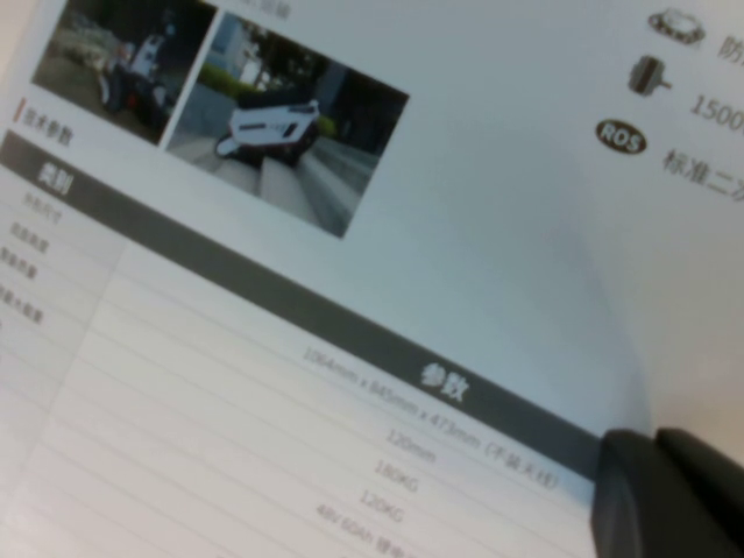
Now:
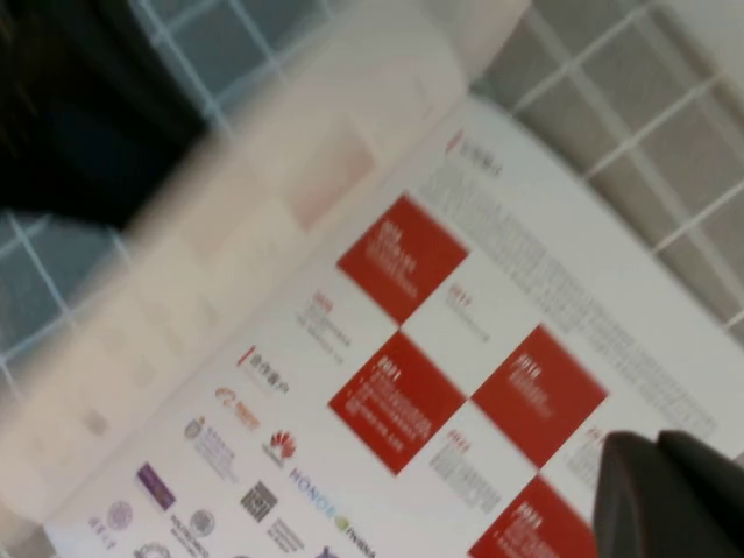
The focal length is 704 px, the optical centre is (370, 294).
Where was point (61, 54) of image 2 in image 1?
moved
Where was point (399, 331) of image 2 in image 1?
out of view
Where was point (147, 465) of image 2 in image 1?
out of view
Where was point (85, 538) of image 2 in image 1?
out of view
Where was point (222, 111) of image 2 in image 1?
out of view
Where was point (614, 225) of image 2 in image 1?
out of view
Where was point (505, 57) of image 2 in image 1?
out of view
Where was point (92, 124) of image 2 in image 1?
out of view
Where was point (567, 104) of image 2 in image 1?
out of view
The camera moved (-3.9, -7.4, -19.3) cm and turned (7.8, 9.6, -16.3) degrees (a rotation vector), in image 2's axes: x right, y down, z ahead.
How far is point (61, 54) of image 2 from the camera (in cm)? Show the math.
In image 1: it moved, so can't triangulate
Depth by eye ≈ 15.1 cm
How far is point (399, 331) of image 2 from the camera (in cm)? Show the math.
In image 1: out of view, so can't triangulate
Depth by eye ≈ 34.8 cm
